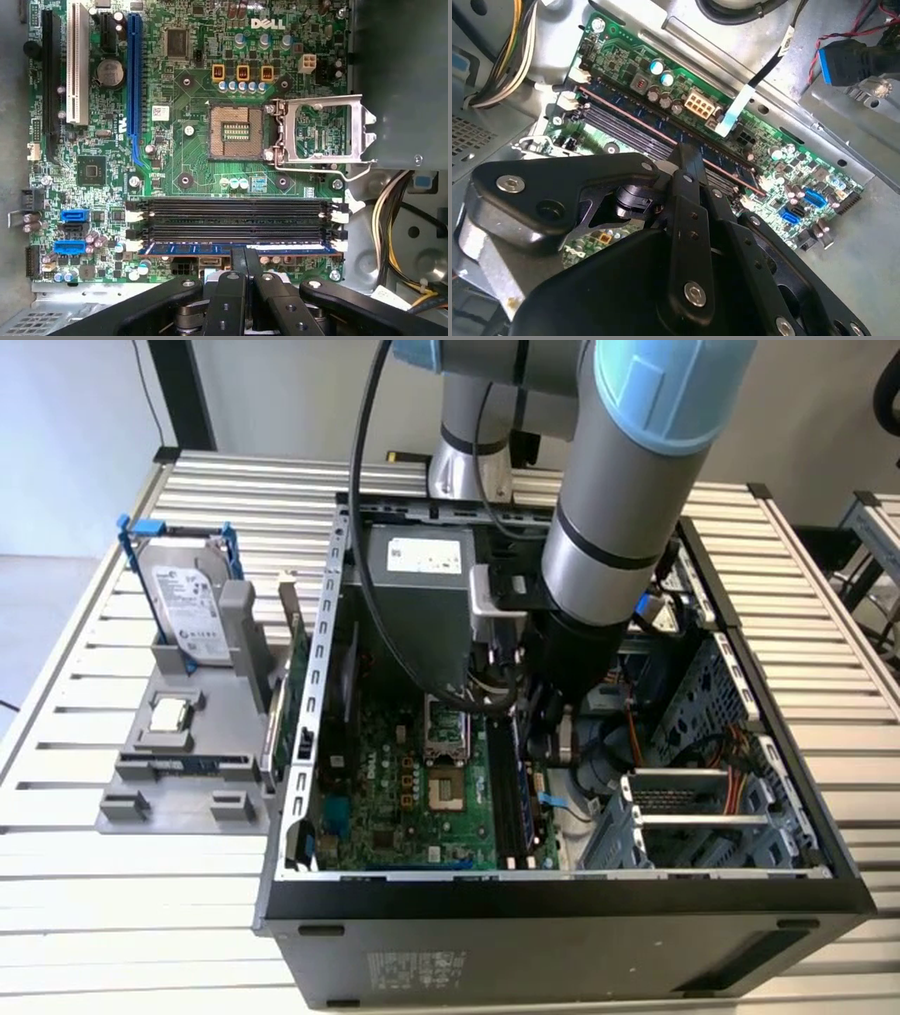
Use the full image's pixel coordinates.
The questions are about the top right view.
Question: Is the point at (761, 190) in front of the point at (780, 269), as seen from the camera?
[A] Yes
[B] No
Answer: [B]

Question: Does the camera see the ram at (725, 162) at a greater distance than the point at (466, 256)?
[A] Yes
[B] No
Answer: [A]

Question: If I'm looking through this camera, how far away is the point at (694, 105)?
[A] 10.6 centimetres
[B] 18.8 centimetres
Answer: [B]

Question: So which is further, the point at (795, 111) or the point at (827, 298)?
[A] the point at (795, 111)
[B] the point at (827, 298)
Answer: [A]

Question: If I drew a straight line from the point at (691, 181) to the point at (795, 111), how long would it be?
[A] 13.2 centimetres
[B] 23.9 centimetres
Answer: [A]

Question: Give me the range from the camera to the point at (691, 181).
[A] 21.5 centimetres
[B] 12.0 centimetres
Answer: [B]

